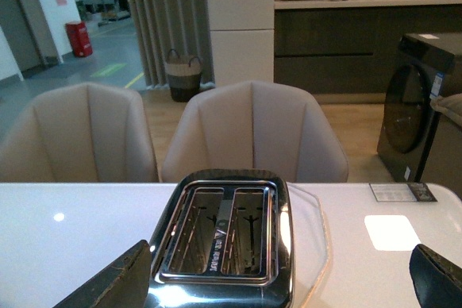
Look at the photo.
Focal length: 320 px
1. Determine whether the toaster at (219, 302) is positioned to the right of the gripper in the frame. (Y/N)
N
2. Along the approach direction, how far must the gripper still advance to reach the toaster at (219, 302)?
Around 10.6 centimeters forward.
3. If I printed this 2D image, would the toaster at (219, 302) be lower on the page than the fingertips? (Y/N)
Y.
